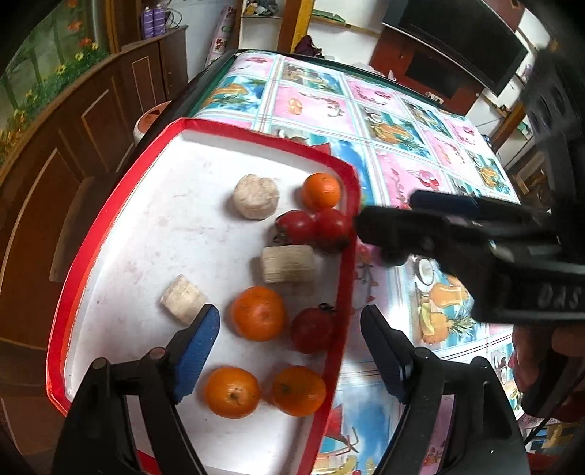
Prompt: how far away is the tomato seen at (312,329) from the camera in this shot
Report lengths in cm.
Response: Close to 13.6 centimeters.

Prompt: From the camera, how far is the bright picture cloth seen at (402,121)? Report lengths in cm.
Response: Around 35.7 centimeters.

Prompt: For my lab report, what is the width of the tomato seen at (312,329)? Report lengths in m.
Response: roughly 0.027 meters

